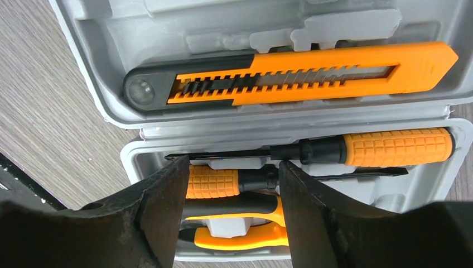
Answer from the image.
Q: Which direction should the gripper move sideways to give the screwdriver at (x=393, y=148) a wide berth?
A: Left.
Q: Is the orange utility knife at (x=401, y=68) situated farther than 6cm from the tips of the gripper's fingers, straight-line? True or false?
A: True.
Q: To put the screwdriver at (x=393, y=148) at the orange utility knife at (x=401, y=68), which way in the frame must it move? Answer with up or down.
A: Up.
